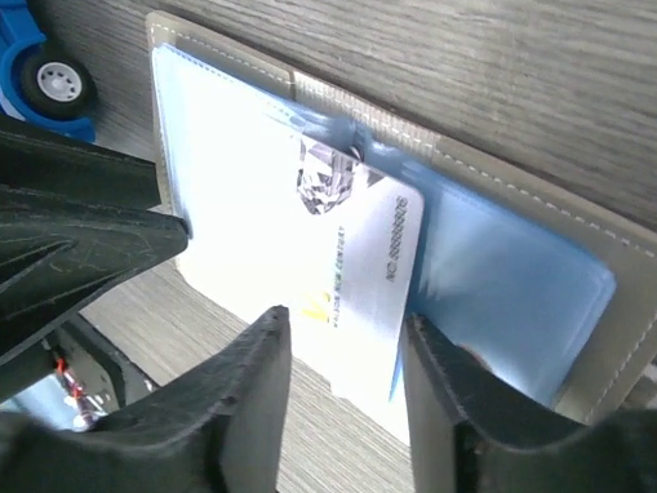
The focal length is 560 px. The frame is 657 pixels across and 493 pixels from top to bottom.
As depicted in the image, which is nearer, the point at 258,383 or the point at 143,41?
the point at 258,383

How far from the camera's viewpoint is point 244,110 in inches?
5.85

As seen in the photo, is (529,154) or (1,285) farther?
(1,285)

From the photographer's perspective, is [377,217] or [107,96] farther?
[107,96]

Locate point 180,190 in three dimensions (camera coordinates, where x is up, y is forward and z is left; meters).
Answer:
(0.018, 0.185, 0.048)

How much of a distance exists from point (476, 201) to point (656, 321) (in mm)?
43

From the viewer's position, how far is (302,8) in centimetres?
13.6

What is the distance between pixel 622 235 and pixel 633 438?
0.266 ft

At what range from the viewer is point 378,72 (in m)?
0.129

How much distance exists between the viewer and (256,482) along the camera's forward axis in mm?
101

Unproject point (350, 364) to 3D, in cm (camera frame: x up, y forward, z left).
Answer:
(-3.7, 17.3, -0.7)

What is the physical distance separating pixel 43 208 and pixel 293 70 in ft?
0.272

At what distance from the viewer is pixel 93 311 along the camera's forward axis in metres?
0.363

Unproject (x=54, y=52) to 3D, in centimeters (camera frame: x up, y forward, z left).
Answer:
(7.3, 21.8, 10.3)

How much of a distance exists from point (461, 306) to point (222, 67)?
9.3cm

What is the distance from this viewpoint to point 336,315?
0.540 ft

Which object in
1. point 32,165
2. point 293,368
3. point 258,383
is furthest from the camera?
point 293,368

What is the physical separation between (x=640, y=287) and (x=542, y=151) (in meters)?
0.033

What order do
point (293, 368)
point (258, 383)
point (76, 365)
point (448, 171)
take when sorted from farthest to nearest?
1. point (76, 365)
2. point (293, 368)
3. point (448, 171)
4. point (258, 383)

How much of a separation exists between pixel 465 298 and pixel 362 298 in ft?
0.107

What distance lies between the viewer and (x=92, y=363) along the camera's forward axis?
0.385 meters

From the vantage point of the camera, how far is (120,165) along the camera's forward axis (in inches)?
7.72

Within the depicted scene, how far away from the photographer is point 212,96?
0.155 metres
